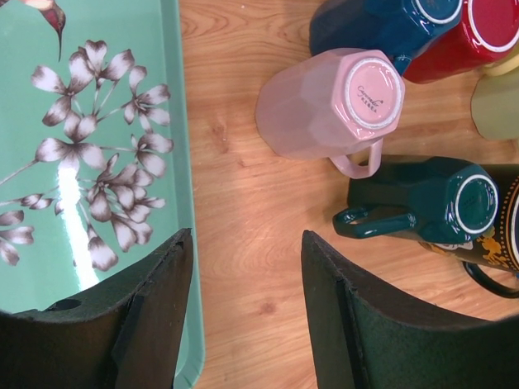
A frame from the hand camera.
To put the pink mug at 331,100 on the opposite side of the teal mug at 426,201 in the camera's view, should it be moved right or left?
right
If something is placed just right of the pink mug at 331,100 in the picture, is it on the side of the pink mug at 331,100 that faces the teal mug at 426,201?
yes
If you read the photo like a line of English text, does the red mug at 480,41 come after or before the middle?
after
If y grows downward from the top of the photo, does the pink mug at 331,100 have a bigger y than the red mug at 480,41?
yes
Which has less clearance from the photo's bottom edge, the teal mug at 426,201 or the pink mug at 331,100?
the teal mug
